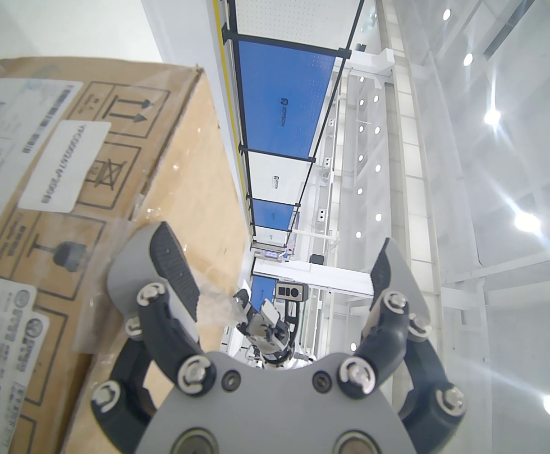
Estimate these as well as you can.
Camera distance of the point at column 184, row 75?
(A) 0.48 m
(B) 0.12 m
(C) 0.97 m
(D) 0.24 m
(B)
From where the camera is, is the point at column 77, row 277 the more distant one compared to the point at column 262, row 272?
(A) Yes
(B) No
(B)
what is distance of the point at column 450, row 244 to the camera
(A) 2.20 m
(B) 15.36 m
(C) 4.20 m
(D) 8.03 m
(C)
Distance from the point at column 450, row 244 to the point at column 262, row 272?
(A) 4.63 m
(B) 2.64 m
(A)
